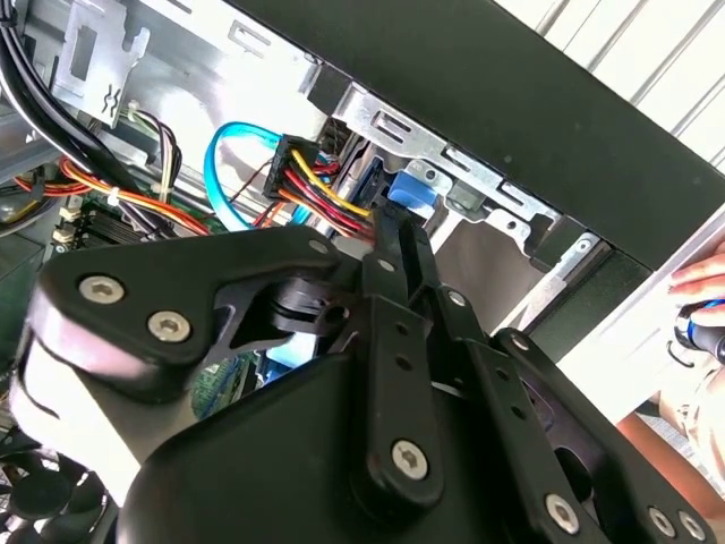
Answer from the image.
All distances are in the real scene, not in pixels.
<question>distance from the spot at (713,351) to the spot at (631,346)?</question>
<answer>58 millimeters</answer>
<question>distance from the spot at (307,351) to the spot at (492,230)?</question>
<answer>135 millimeters</answer>
<question>distance from the spot at (603,171) to the spot at (500,149)?</question>
<answer>33 millimeters</answer>
<question>Give me the range from the camera to the spot at (713,351).</question>
<answer>345 millimeters</answer>
<question>Quick one: depth of the spot at (500,149)?</question>
<answer>133 millimeters</answer>
<question>distance camera the spot at (307,351)</question>
<answer>192 millimeters</answer>
